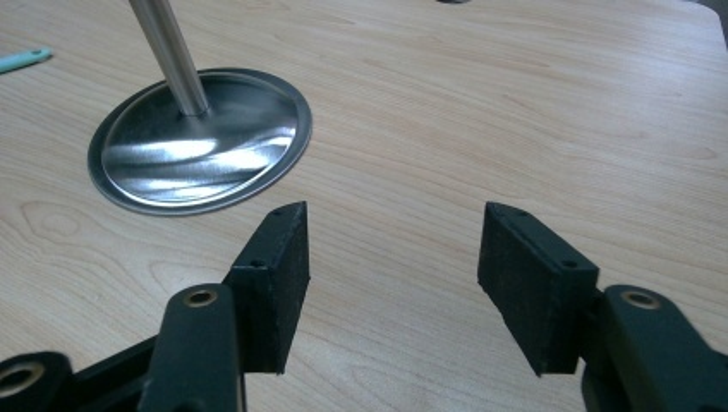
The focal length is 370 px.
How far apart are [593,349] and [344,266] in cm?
13.4

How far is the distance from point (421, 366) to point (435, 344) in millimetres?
12

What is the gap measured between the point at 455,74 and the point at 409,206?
0.141 meters

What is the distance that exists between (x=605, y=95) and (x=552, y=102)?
4.4 centimetres

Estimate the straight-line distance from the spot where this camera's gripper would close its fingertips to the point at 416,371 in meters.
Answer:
0.081

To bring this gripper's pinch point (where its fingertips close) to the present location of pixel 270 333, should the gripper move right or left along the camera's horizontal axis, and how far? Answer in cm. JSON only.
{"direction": "left", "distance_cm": 2.7}

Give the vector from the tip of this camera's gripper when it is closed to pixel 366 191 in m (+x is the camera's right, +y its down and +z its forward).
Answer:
(-0.007, -0.018, 0.111)

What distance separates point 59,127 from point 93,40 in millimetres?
122

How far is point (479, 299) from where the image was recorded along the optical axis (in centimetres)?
18.2

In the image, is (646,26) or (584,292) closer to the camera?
(584,292)

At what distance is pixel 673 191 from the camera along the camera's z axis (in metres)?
0.222

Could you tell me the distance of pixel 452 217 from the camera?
0.696 ft

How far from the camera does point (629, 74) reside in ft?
0.972

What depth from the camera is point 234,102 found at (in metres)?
0.261

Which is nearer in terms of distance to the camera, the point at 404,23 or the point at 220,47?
the point at 220,47

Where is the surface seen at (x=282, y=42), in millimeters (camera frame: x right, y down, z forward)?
(-71, -146, 329)

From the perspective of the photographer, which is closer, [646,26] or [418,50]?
[418,50]

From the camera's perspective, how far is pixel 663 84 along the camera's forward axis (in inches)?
11.32

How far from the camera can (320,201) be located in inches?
8.64

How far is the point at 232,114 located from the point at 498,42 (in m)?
0.236

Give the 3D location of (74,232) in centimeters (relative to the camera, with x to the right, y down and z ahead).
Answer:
(-16.1, 1.4, 20.6)

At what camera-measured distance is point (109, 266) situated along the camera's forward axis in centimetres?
19.3

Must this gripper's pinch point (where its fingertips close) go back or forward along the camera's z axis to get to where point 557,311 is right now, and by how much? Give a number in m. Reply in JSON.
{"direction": "back", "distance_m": 0.040}

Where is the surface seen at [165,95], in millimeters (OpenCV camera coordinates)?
(-138, -78, 260)

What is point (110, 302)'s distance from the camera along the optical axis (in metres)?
0.181

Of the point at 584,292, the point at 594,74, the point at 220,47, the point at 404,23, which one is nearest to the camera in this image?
the point at 584,292

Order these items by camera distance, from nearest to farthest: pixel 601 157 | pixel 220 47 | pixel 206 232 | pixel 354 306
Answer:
pixel 354 306 → pixel 206 232 → pixel 601 157 → pixel 220 47
